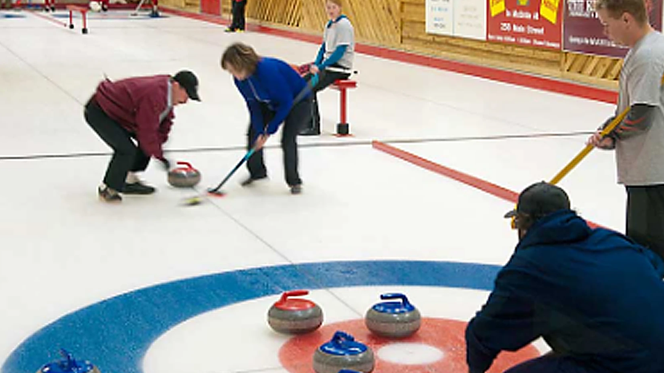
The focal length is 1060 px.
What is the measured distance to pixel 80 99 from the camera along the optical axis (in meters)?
13.5

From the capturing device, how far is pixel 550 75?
14.7 m

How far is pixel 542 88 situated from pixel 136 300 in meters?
10.00

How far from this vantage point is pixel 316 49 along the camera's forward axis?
20.2 meters

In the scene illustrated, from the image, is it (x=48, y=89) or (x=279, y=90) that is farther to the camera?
(x=48, y=89)

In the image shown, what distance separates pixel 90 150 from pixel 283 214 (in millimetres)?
3145

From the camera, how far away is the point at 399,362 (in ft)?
15.3

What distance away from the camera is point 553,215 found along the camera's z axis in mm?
3177

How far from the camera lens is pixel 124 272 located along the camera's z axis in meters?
6.13

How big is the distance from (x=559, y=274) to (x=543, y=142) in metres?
7.41

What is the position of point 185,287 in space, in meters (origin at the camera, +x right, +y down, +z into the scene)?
(-0.80, 0.55, 5.79)

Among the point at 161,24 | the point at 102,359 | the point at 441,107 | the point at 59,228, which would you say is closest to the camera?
the point at 102,359

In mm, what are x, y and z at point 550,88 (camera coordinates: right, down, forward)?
(2981, -1341, 14397)

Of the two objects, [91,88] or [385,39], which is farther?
[385,39]

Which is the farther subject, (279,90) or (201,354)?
(279,90)

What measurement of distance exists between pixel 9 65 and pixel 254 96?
34.7 ft

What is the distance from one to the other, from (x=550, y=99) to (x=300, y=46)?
861 centimetres

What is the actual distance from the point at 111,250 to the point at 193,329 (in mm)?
1691

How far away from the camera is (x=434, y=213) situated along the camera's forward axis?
7539mm

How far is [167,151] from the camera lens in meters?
9.90

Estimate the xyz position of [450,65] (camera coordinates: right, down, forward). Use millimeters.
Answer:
(1896, -1951, 16954)

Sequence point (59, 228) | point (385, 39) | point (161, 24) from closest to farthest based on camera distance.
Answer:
point (59, 228) → point (385, 39) → point (161, 24)

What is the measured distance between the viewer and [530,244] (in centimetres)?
316
